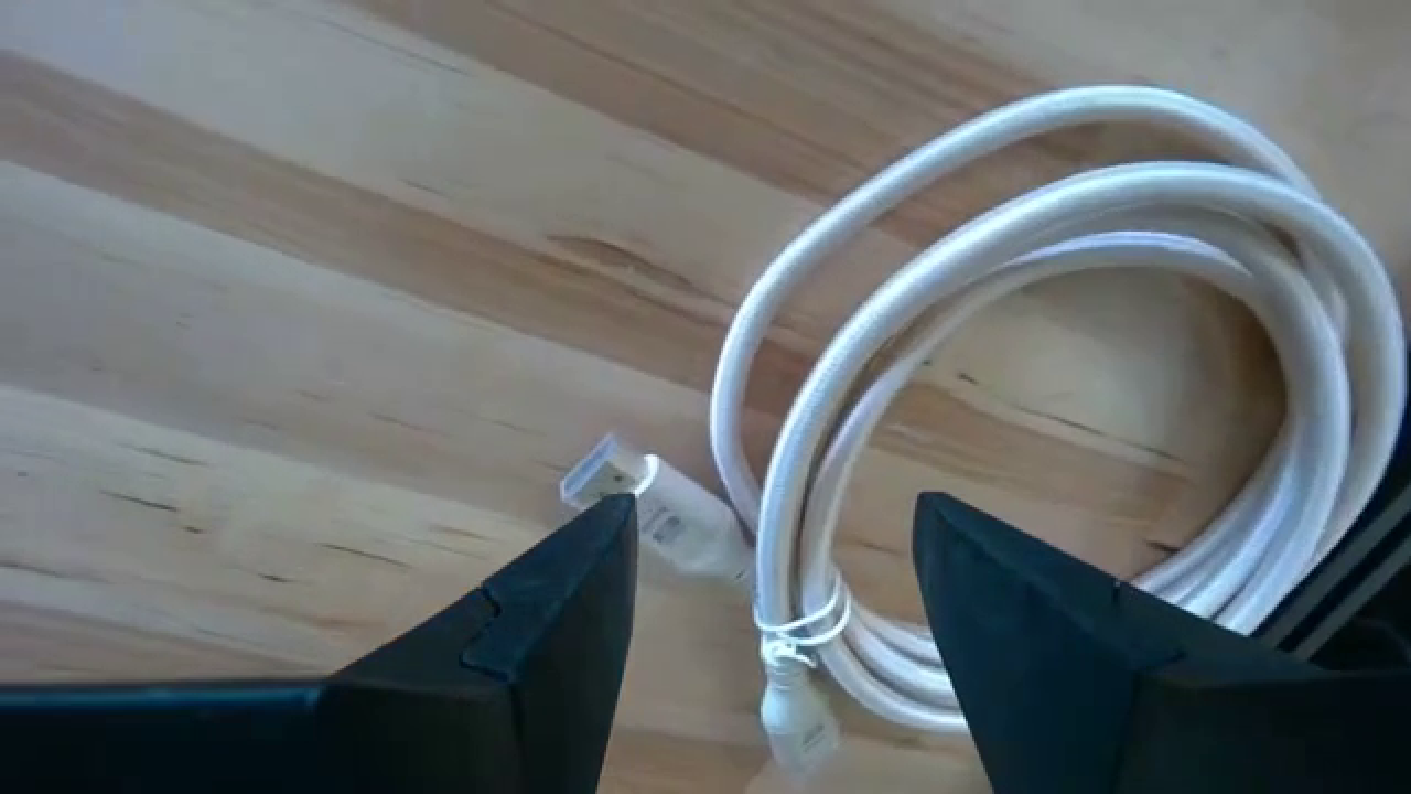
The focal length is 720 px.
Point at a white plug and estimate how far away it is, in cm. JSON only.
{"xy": [688, 526], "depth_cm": 16.3}
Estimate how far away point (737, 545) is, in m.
0.172
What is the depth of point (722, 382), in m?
0.153
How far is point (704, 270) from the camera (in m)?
0.144
